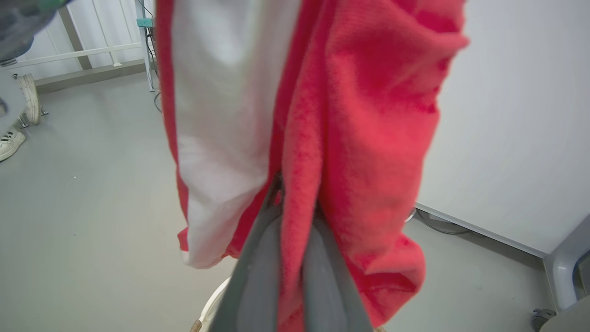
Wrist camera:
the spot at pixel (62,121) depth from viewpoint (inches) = 51
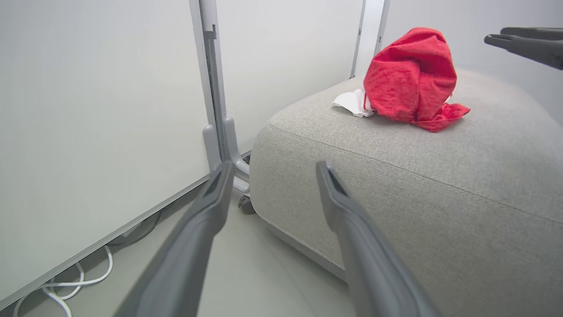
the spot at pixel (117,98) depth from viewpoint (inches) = 17
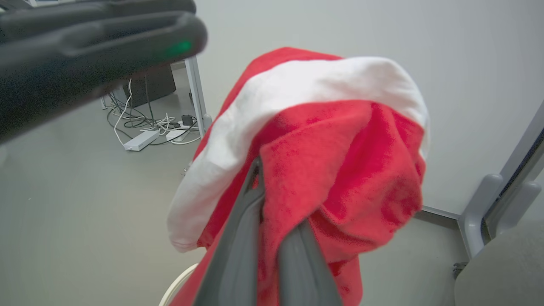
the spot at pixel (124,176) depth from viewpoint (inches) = 37
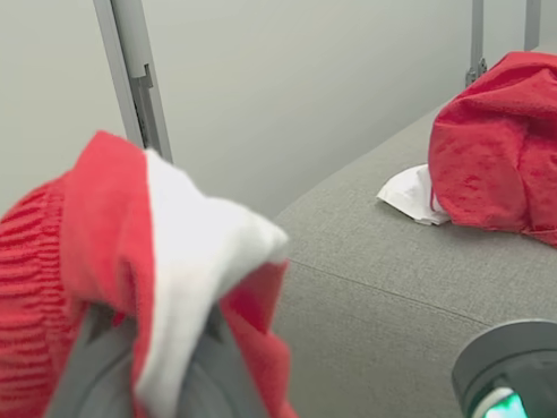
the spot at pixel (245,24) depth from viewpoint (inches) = 36
